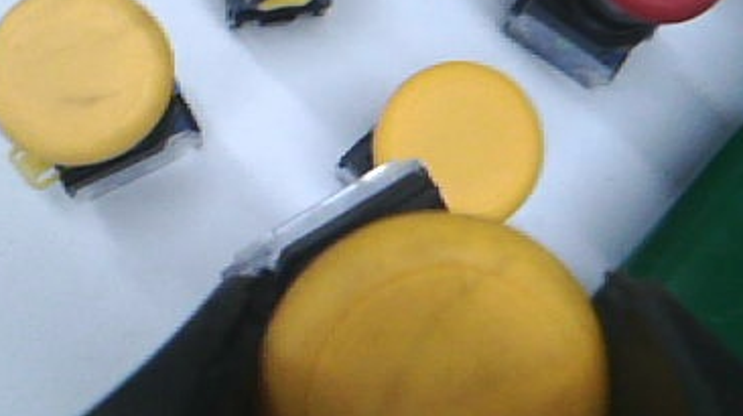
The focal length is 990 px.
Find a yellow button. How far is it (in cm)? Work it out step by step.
Position in the image: (431, 390)
Opposite edges: (260, 396), (608, 396)
Size in the image = 608 - 260 = 348 px
Actual size: about 3.8 cm
Depth = focal length * actual size / size in the image = 990 * 3.8 / 348 = 10.8 cm
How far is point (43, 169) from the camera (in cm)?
23.9
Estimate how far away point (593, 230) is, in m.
0.298
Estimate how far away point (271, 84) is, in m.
0.289
